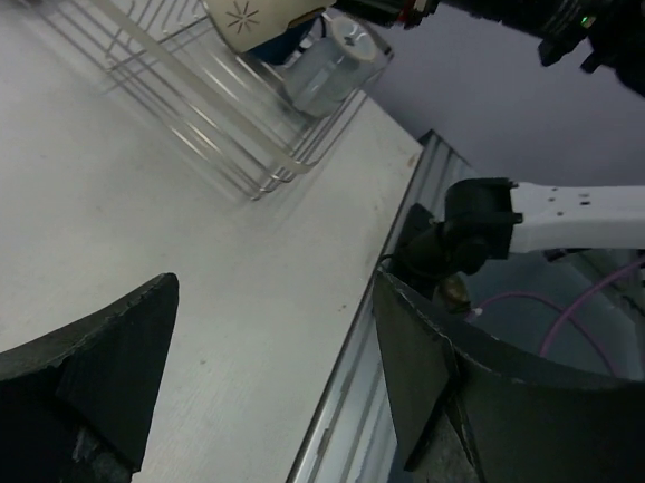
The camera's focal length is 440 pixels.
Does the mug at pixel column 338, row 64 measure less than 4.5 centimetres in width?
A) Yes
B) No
B)
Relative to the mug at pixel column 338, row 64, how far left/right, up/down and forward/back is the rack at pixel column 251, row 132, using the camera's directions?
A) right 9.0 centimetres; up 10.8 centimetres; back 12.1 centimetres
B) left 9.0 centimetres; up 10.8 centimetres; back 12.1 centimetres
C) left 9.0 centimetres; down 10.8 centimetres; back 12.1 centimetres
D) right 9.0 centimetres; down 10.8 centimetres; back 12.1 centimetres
C)
